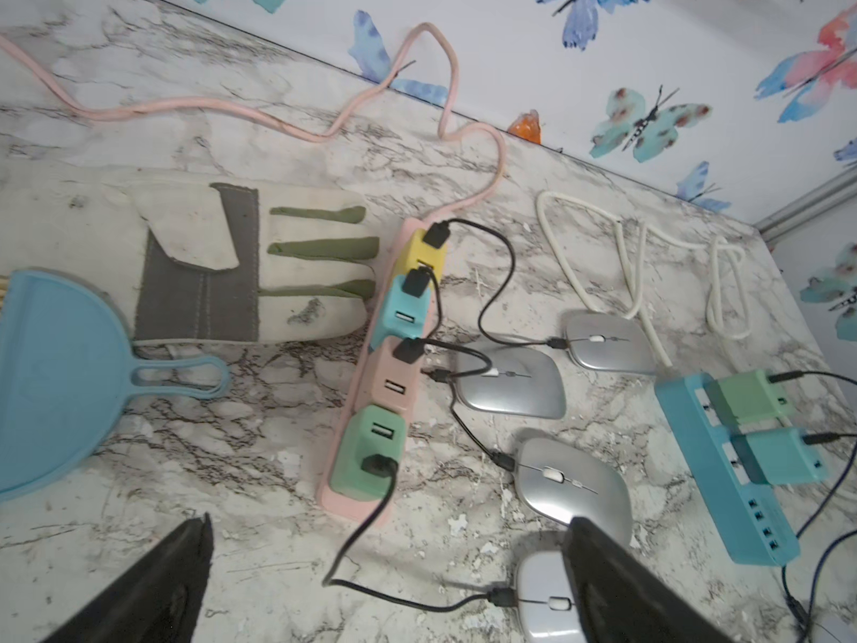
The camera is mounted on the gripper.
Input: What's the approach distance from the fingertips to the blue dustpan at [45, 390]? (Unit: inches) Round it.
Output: 4in
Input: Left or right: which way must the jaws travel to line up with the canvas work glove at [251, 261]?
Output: left
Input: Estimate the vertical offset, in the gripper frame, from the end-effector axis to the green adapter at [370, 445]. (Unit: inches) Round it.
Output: down: 2in
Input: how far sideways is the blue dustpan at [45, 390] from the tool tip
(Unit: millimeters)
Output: left: 187mm
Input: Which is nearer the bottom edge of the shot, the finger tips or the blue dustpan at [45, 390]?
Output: the finger tips
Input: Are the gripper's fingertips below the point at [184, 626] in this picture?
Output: no
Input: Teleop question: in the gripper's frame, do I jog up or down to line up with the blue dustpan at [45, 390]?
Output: down
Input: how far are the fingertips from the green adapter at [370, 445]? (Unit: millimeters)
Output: 88mm
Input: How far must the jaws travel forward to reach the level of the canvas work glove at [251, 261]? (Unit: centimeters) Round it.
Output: 20cm
